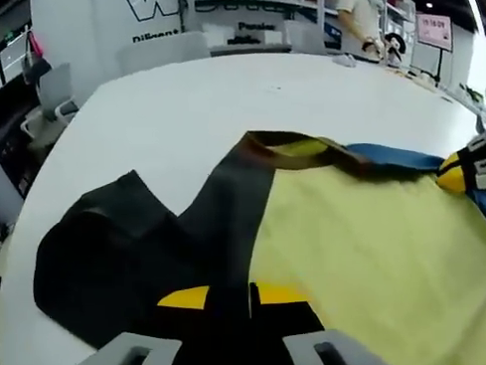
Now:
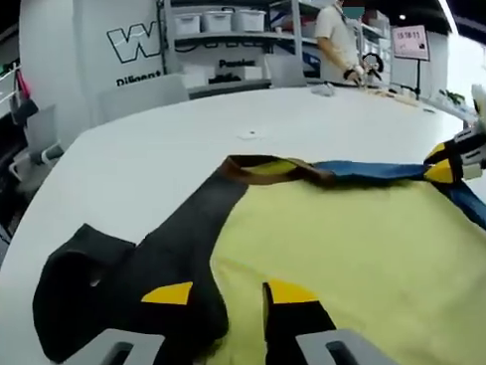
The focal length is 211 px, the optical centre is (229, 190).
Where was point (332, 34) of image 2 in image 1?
[354, 8]
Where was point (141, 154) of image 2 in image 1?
[168, 102]
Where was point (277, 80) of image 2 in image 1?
[297, 46]
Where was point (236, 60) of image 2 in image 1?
[255, 23]
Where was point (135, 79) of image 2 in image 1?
[152, 36]
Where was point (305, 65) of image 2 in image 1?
[326, 35]
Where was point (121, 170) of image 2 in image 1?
[149, 116]
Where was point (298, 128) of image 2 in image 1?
[319, 91]
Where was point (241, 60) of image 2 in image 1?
[260, 23]
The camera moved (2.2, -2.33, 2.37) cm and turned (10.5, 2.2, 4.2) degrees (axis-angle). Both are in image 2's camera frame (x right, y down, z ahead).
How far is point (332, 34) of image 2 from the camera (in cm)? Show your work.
Match in image 1: (354, 8)
Lens distortion: too large to triangulate
Estimated depth ≈ 111.0 cm
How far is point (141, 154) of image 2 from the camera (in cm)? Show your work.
Match in image 1: (168, 102)
Lens distortion: too large to triangulate
Estimated depth ≈ 38.0 cm
